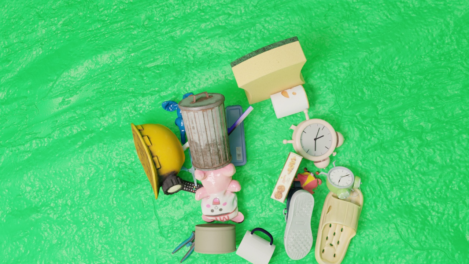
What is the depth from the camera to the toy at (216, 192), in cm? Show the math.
Opposite edges: (232, 163), (232, 221)
Actual size across the view ~ 17.8 cm
Apparent size = 221 - 163 = 58 px
Focal length ~ 340 px
Depth = focal length * actual size / apparent size = 340 * 17.8 / 58 = 104.3 cm
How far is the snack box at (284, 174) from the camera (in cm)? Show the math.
Opposite edges: (296, 153), (276, 200)
Actual size across the view ~ 15.3 cm
Apparent size = sqrt((296 - 276)**2 + (200 - 153)**2) = 51 px
Depth = focal length * actual size / apparent size = 340 * 15.3 / 51 = 102.0 cm
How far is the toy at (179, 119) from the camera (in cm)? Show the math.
Opposite edges: (189, 92), (182, 144)
Actual size across the view ~ 17.5 cm
Apparent size = sqrt((189 - 182)**2 + (144 - 92)**2) = 52 px
Depth = focal length * actual size / apparent size = 340 * 17.5 / 52 = 114.4 cm
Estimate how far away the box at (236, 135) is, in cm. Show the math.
Opposite edges: (233, 105), (239, 166)
Actual size across the view ~ 19.8 cm
Apparent size = sqrt((239 - 233)**2 + (166 - 105)**2) = 61 px
Depth = focal length * actual size / apparent size = 340 * 19.8 / 61 = 110.4 cm
